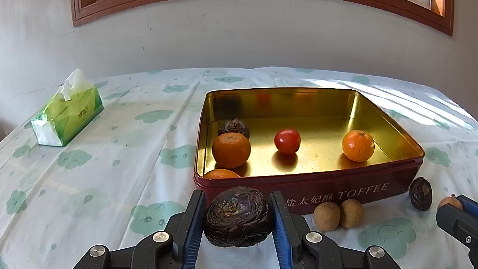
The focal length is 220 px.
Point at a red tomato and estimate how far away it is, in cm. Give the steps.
Pixel: (286, 140)
Opposite edges: (274, 141), (300, 141)
Span in pixels = 300 - 274 = 26 px
Physical span ≈ 3.1 cm
Depth = focal length * physical span / span in pixels = 220 * 3.1 / 26 = 26.2 cm
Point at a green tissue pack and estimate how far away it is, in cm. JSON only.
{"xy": [76, 103], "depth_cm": 30.4}
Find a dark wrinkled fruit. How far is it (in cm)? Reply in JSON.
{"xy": [239, 216], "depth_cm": 10.0}
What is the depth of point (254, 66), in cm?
67.0
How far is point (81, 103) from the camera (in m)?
0.315
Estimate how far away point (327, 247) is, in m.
0.071
